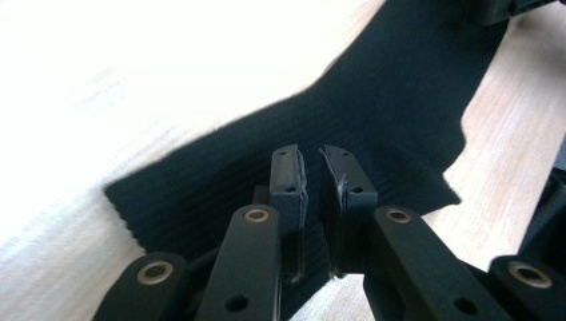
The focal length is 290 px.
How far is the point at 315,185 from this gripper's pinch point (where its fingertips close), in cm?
0.5

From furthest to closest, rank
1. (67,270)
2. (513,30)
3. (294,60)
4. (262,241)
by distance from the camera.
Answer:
(513,30)
(294,60)
(67,270)
(262,241)

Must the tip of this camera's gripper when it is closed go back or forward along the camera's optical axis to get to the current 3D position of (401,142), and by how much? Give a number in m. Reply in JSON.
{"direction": "forward", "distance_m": 0.032}

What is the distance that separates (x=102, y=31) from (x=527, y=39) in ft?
0.997

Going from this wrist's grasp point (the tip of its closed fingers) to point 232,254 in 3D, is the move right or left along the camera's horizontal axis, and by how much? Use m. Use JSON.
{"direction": "left", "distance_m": 0.020}

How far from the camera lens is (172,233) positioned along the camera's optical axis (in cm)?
9.0

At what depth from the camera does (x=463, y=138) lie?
17.7 centimetres

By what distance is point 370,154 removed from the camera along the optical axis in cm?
13.1

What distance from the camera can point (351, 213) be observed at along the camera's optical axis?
7.5cm

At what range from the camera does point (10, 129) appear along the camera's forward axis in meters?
0.095

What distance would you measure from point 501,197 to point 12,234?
23.6 centimetres

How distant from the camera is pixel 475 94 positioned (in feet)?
0.631

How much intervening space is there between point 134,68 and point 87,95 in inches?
0.78

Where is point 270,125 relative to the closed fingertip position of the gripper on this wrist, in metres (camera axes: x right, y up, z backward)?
(-0.015, 0.021, 0.000)

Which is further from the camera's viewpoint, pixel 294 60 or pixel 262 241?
pixel 294 60

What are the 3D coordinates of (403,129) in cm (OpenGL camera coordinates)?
(6.3, 1.7, -15.2)

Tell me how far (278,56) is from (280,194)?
3.48 inches

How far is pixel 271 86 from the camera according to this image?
135mm

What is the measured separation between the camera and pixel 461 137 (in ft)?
0.576

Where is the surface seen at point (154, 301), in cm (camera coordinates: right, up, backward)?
(-2.2, -2.4, -5.0)

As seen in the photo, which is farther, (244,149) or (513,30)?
(513,30)

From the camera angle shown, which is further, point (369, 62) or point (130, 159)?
point (369, 62)

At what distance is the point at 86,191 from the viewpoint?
99 millimetres

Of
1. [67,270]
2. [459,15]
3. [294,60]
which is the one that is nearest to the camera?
[67,270]

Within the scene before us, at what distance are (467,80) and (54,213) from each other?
0.755 ft

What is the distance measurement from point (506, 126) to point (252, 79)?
0.179 metres

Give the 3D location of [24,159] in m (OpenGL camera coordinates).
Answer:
(-0.085, 0.000, -0.095)
